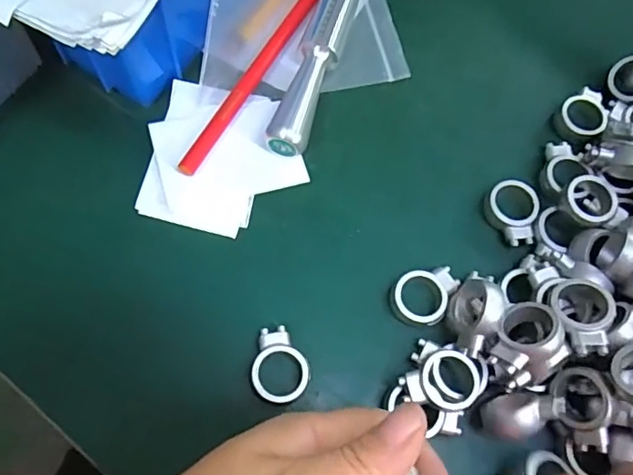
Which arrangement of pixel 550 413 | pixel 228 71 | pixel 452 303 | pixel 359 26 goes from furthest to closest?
pixel 359 26 → pixel 228 71 → pixel 452 303 → pixel 550 413

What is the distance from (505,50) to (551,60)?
0.089ft

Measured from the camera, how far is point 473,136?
30.6 cm

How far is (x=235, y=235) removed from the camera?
0.271 meters

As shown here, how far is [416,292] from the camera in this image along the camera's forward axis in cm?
26.0

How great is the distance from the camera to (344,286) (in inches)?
10.52

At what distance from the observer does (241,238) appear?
27.1cm

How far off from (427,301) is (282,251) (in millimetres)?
74

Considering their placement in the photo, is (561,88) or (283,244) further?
(561,88)

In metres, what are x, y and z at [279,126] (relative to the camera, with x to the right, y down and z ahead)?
(-0.019, -0.056, 0.272)

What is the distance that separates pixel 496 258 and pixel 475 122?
0.271 feet

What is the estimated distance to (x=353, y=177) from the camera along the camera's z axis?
285 millimetres

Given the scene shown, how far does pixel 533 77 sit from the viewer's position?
1.071 ft

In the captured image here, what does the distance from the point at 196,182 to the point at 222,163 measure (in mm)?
17

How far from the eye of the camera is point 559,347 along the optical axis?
232 mm

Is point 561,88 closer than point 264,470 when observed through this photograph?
No

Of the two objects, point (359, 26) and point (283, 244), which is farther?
point (359, 26)

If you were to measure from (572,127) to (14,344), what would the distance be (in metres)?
0.307

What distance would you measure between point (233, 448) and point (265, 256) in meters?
0.107

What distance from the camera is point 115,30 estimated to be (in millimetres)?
199

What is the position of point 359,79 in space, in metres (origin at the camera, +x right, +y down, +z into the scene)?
(0.024, -0.090, 0.309)

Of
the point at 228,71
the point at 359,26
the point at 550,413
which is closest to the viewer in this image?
the point at 550,413

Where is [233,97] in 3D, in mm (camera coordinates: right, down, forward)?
(-44, -74, 284)
